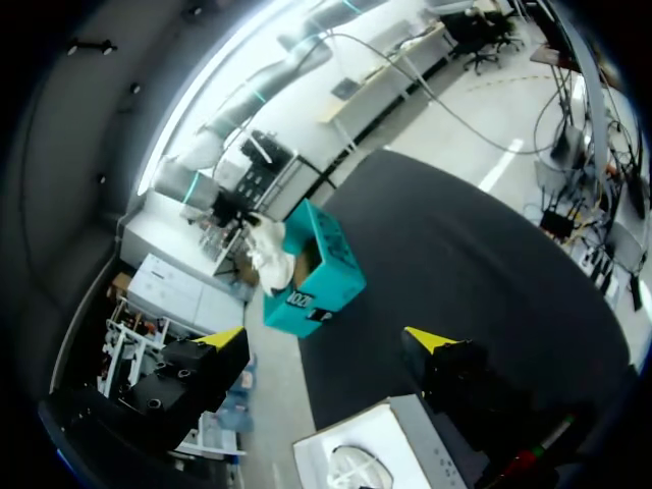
[request] From where this photo was taken, how far away is the white sneaker at (268,250)?
a. 51.9 cm
b. 30.7 cm
[reply] a. 51.9 cm
[request] Depth reading at the spot at (413,299)?
a. 20.3 cm
b. 30.2 cm
c. 44.9 cm
d. 13.6 cm
[reply] c. 44.9 cm
[request] I need to know if the spot at (329,127) is closer than 380 cm to the camera.
a. No
b. Yes
[reply] b. Yes
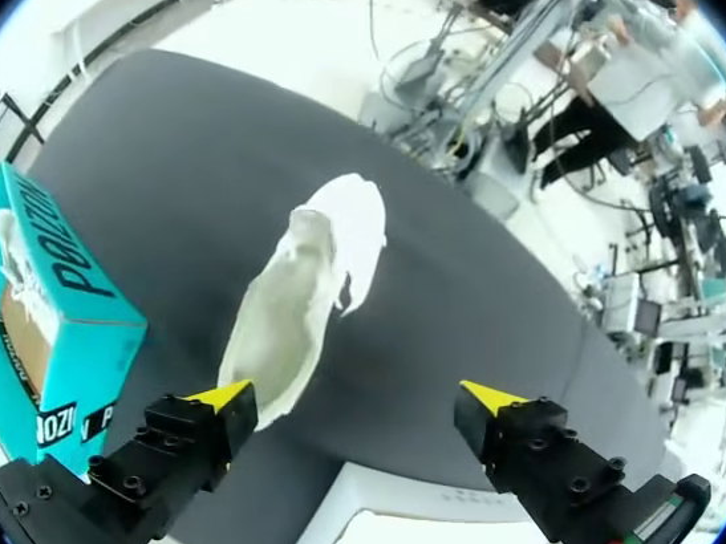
[request] From where this photo was taken, how far away is the shoe at (299,303)?
a. 21.3 cm
b. 34.3 cm
[reply] a. 21.3 cm
[request] Depth reading at the spot at (396,166)?
a. 38.1 cm
b. 20.7 cm
[reply] a. 38.1 cm
[request] I need to know if the spot at (481,336) is closer than 47 cm to the camera.
a. Yes
b. No
[reply] a. Yes
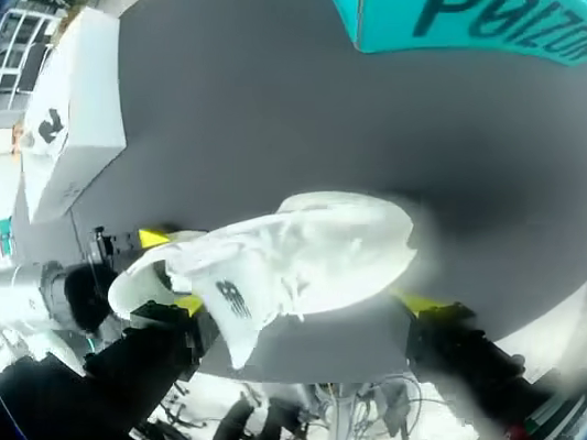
[request] From where this photo was taken, how far away is the spot at (246,72)?
a. 20.3 cm
b. 11.6 cm
c. 6.7 cm
[reply] a. 20.3 cm
[request] Depth reading at the spot at (199,168)?
a. 111.5 cm
b. 23.9 cm
c. 11.1 cm
d. 51.7 cm
[reply] b. 23.9 cm
[request] I need to know if the spot at (213,109) is closer than 9 cm to the camera.
a. Yes
b. No
[reply] b. No
